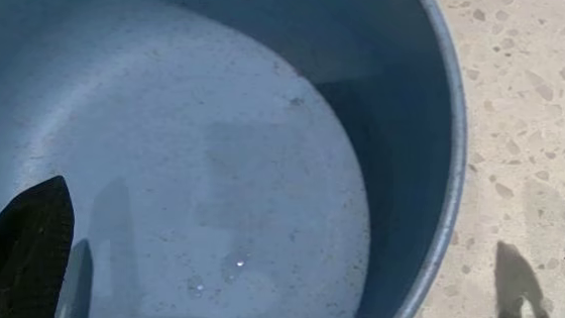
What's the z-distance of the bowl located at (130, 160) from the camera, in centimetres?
About 17.5 cm.
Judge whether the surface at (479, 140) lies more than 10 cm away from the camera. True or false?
True.
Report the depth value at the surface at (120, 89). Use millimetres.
About 180 mm.
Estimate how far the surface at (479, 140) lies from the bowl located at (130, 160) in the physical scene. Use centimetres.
About 9.4 cm.
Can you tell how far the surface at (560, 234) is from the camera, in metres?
About 0.162 m.
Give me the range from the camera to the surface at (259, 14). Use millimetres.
About 173 mm.
